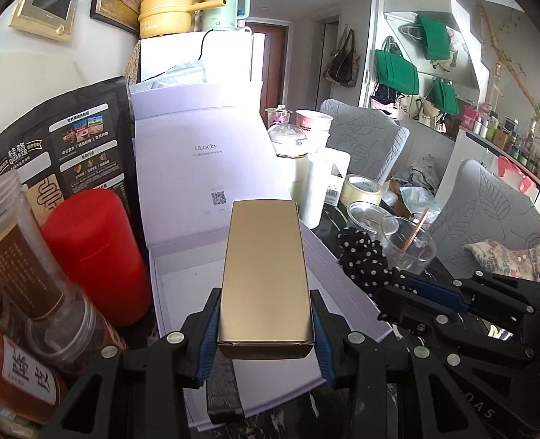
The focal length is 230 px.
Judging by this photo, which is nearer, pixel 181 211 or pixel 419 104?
pixel 181 211

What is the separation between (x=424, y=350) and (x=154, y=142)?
38.5cm

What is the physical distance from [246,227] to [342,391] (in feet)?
0.699

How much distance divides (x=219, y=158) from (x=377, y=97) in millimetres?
1853

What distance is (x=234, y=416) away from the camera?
11.3cm

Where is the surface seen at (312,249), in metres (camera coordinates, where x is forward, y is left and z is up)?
(0.324, -0.061, -0.043)

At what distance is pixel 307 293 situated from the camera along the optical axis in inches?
4.31

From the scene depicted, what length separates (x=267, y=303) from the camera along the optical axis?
10.4cm

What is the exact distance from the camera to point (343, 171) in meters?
0.463

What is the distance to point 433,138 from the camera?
1.669 metres

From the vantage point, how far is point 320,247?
306 millimetres

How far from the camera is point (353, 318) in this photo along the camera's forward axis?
0.257m

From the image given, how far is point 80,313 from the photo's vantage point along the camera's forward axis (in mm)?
126

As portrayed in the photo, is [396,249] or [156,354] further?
[396,249]

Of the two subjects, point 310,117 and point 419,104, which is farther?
point 419,104

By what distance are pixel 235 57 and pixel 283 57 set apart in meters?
3.133

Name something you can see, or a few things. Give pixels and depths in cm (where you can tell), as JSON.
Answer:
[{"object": "black food pouch", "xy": [60, 150]}, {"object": "long gold box", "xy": [266, 273], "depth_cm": 11.6}, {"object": "open white gift box", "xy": [342, 280]}, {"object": "red canister", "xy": [93, 254], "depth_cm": 15.8}]

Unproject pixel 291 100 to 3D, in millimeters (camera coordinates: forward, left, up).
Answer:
(3243, -341, 1877)
